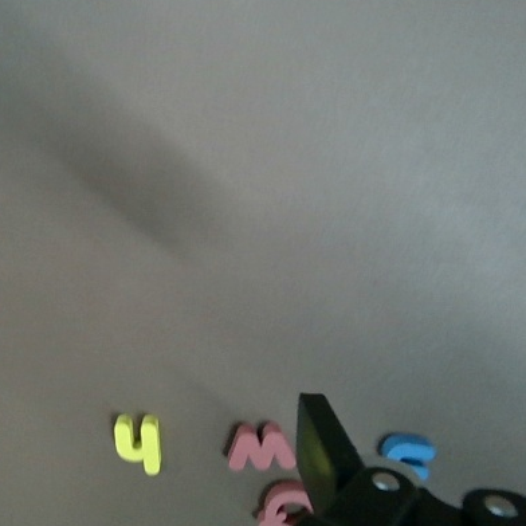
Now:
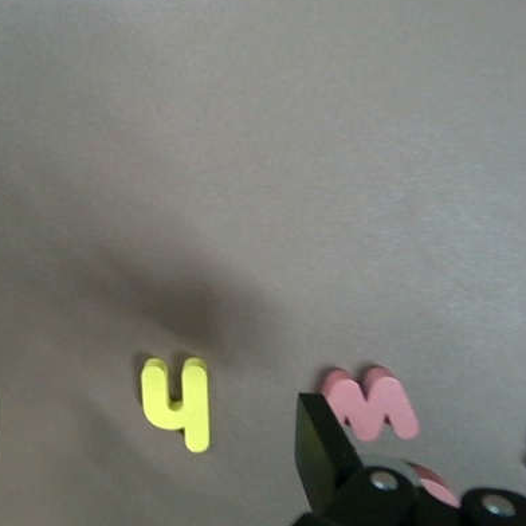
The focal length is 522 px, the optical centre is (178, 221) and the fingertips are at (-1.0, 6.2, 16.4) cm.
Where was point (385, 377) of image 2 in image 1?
[275, 430]
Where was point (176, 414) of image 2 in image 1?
[137, 451]
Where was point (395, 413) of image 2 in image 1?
[280, 455]
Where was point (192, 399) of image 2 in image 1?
[148, 442]
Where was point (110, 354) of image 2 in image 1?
[93, 411]
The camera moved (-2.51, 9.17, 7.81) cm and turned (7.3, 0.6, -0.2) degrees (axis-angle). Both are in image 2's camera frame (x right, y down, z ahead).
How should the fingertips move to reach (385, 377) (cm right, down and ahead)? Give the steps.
Match in image 1: (275, 430)
Lens distortion: small
Without the rotation = (275, 430) rotated by (-7.3, -0.6, 0.2) degrees = (274, 512)
Shift in y = 512 − 377 = 135 px
Pixels from centre = 512 − 221 = 291 px
Depth = (focal length × move down − pixels from centre × move ahead) / shift = (522 × 9.17 − 291 × 7.81) / 135 = (4786.74 − 2272.71) / 135 = 2514.03 / 135 = 18.6 cm
Right of the camera = (x − centre x) × depth / focal length = (385 − 178) × 18.6 / 522 = 7.4 cm
Down from the camera = (y − centre y) × depth / focal length = (377 − 221) × 18.6 / 522 = 5.6 cm
Offset = (right, down, depth) − fingertips = (7.4, 5.6, 18.6) − (-1.0, 6.2, 16.4) = (8.4, -0.6, 2.2) cm
Between the fingers? no
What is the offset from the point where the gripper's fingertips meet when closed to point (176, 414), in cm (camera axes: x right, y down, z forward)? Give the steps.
Match in image 1: (137, 451)
Lens distortion: small
Without the rotation = (137, 451) rotated by (-7.3, -0.6, 0.2) degrees = (128, 536)
Shift in y = 536 − 414 = 122 px
Pixels from centre = 536 − 221 = 315 px
Depth = (focal length × move down − pixels from centre × move ahead) / shift = (522 × 9.17 − 315 × 7.81) / 122 = (4786.74 − 2460.15) / 122 = 2326.59 / 122 = 19.1 cm
Right of the camera = (x − centre x) × depth / focal length = (176 − 178) × 19.1 / 522 = -0.1 cm
Down from the camera = (y − centre y) × depth / focal length = (414 − 221) × 19.1 / 522 = 7.1 cm
Offset = (right, down, depth) − fingertips = (-0.1, 7.1, 19.1) − (-1.0, 6.2, 16.4) = (0.9, 0.9, 2.7) cm
Between the fingers? no
